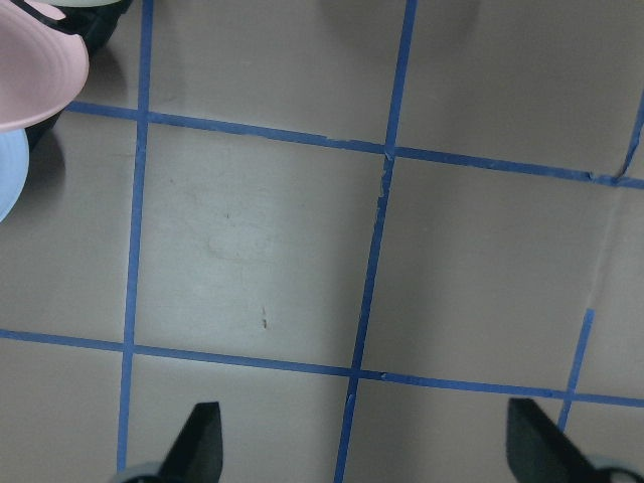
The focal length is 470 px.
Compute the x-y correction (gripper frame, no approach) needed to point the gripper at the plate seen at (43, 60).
25.4 cm to the left, 18.5 cm up
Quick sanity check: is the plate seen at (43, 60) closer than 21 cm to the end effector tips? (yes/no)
no
